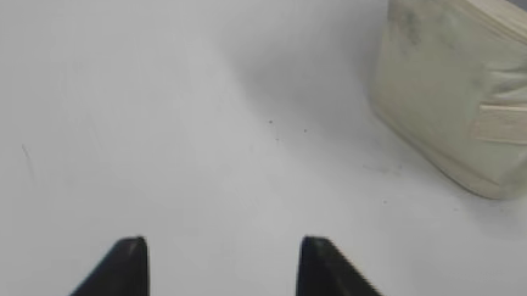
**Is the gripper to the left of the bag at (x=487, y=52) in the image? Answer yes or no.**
yes

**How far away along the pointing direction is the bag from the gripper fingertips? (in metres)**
0.235 meters

